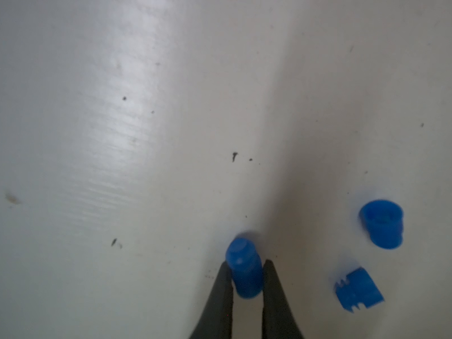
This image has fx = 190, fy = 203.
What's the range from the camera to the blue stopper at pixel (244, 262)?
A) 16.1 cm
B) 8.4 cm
B

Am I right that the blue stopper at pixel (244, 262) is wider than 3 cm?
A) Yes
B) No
B

